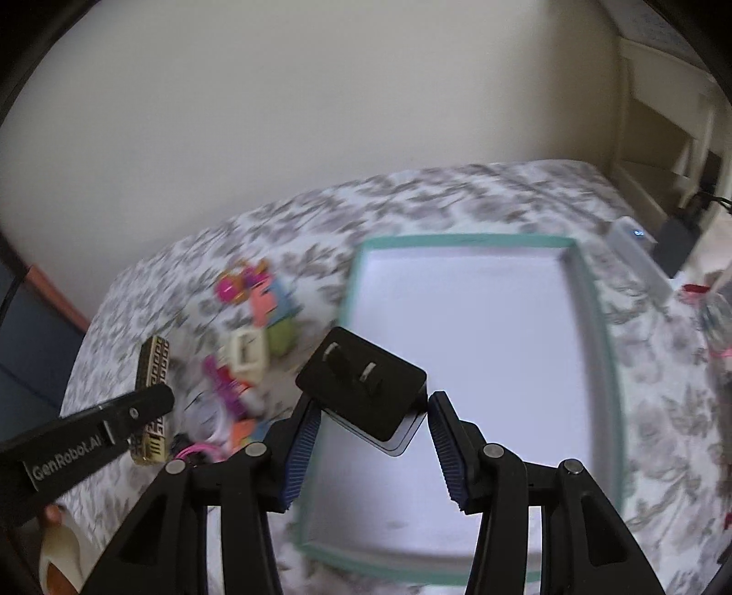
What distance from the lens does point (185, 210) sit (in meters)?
0.503

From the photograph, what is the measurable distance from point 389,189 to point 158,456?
42.1 cm

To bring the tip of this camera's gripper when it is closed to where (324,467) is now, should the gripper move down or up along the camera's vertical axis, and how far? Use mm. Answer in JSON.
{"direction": "down", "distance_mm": 81}

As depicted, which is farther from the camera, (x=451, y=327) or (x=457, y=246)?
(x=457, y=246)

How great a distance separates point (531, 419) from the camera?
0.600 ft

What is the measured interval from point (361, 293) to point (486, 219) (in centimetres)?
18.1

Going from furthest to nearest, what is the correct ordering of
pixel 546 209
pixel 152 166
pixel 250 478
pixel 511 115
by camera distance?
pixel 152 166 > pixel 511 115 > pixel 546 209 > pixel 250 478

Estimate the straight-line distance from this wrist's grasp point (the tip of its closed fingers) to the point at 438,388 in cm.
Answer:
10.5

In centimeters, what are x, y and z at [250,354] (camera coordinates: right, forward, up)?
(-11.9, 25.7, -3.1)

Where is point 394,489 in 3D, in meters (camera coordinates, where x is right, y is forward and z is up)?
(0.017, 0.183, -0.124)

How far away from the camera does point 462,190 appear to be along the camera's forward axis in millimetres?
353

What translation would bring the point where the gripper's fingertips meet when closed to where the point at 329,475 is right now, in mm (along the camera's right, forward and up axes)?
(-35, 72, -86)

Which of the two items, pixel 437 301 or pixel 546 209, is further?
pixel 546 209

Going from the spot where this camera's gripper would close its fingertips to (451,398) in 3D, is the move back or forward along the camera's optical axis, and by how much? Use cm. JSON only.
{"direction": "forward", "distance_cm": 8.2}

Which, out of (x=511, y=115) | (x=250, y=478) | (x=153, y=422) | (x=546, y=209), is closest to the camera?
(x=250, y=478)

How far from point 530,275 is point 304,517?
29.6 cm

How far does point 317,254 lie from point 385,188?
0.516 feet

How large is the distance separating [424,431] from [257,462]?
15.9 centimetres

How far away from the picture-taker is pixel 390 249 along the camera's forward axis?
297 mm

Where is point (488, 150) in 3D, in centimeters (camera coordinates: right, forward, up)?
(20.0, 38.4, 29.2)

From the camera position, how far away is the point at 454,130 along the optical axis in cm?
36.6

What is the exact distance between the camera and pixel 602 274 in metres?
0.229

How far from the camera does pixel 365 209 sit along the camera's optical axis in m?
0.377

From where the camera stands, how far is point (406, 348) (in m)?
0.245

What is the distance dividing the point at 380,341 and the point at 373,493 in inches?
5.20

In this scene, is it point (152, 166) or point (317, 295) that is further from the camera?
point (152, 166)

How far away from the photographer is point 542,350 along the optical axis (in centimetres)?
20.9
